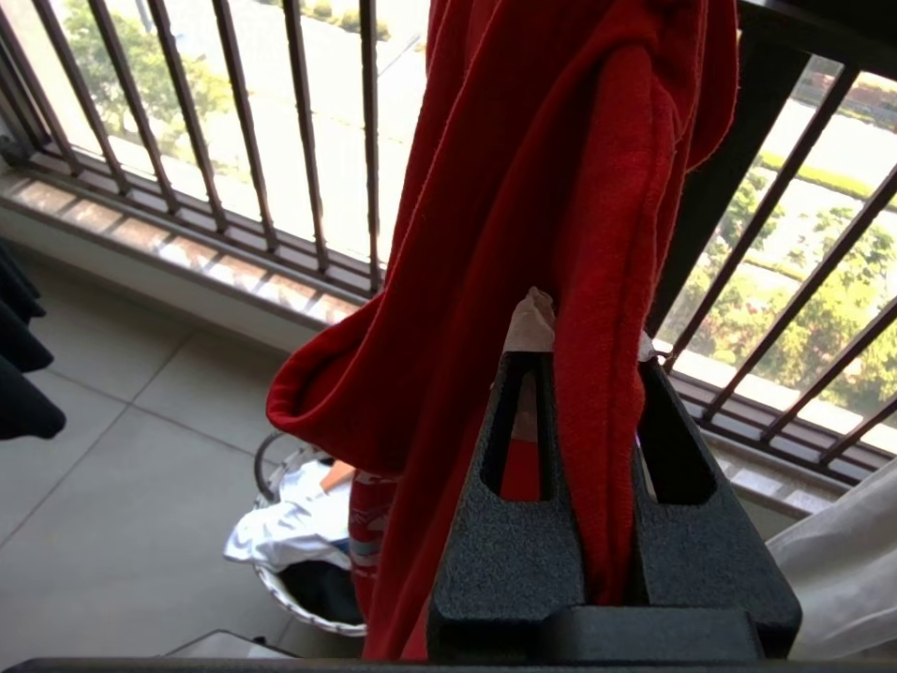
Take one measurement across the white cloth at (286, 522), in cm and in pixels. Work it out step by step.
Actual span: about 15.5 cm
Endpoints: (286, 474), (286, 566)
Span in the image = 566 - 474 = 92 px
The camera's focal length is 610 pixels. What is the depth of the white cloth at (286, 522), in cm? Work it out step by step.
Depth = focal length * actual span / span in the image = 610 * 15.5 / 92 = 102.8 cm
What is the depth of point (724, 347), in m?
1.17
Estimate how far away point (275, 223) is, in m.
1.38
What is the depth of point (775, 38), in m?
0.71
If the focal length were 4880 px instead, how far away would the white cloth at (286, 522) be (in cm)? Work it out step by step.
Depth = focal length * actual span / span in the image = 4880 * 15.5 / 92 = 822.2 cm
